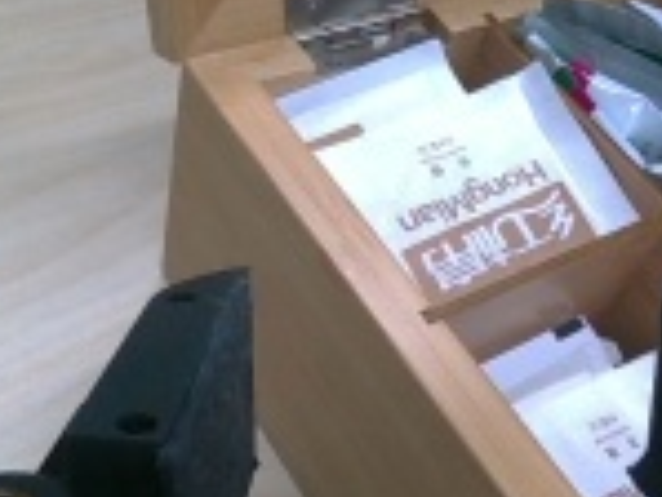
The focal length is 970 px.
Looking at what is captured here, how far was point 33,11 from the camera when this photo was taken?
0.326 m

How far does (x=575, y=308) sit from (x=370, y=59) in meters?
0.074

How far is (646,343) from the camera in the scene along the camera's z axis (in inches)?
8.77

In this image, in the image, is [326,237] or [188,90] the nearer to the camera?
[326,237]

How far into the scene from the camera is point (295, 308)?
0.202m

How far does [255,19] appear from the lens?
0.717 ft

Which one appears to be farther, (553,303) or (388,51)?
(388,51)

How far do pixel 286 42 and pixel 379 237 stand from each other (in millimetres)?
60

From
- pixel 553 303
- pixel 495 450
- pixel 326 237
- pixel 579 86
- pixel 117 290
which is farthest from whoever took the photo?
pixel 117 290

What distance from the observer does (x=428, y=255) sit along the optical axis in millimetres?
205

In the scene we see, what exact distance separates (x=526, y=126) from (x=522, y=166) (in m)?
0.012

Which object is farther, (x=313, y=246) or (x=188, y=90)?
(x=188, y=90)

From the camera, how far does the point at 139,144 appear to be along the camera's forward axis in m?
0.295

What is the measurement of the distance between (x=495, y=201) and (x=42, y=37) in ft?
0.577

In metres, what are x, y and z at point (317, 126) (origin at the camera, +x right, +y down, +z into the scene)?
(-0.003, -0.027, 0.217)

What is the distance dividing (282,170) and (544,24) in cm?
8.6

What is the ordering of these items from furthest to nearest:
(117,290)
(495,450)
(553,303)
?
(117,290), (553,303), (495,450)

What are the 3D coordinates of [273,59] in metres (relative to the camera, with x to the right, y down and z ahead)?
(-0.012, -0.041, 0.216)

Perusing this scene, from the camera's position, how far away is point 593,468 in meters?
0.187

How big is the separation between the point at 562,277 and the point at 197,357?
130mm

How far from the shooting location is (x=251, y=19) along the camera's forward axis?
21.8 centimetres

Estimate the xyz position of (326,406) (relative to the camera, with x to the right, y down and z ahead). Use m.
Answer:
(-0.001, 0.034, 0.204)

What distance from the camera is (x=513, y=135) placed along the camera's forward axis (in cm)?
22.3
